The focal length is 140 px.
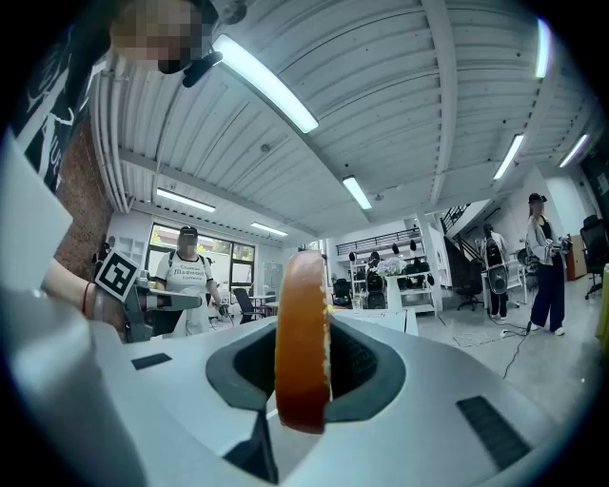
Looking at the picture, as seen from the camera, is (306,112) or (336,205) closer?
(306,112)

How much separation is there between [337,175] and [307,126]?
4.110ft

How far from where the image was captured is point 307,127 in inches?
50.37

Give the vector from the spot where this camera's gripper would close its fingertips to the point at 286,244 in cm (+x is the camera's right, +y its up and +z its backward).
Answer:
(-79.6, 6.1, -557.6)

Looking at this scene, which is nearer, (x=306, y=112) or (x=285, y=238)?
(x=306, y=112)

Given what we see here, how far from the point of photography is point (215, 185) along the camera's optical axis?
2.533 meters

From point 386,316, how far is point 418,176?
10.170ft

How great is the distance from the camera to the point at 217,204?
316.7 cm

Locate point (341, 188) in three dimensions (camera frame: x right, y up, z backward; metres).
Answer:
(0.657, 1.087, -2.619)

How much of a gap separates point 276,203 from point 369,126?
2462 millimetres

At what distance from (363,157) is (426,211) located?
272.1 centimetres

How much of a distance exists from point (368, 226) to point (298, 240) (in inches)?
102.55

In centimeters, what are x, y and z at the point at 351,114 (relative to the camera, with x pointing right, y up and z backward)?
(56.5, 165.7, -140.4)

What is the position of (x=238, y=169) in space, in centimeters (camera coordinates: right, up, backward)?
(-120.9, 133.1, -222.0)

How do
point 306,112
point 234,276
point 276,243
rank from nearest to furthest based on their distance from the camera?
point 306,112
point 234,276
point 276,243

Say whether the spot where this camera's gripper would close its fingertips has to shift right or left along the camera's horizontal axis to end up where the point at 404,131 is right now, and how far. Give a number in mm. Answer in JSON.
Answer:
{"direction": "right", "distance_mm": 1436}

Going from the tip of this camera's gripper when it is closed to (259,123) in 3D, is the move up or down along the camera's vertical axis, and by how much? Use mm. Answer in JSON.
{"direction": "up", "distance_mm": 1628}

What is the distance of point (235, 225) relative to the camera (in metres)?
4.456

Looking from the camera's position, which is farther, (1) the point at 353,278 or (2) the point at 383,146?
(1) the point at 353,278

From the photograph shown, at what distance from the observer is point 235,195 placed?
288.2cm

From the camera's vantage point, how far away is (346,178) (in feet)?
6.902

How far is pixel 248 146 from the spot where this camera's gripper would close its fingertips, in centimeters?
242.6

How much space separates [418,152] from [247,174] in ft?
9.991

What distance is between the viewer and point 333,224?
182.83 inches

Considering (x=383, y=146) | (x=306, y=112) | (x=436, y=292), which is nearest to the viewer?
(x=306, y=112)

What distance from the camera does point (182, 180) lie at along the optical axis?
2027mm

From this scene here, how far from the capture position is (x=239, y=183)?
2.554 m
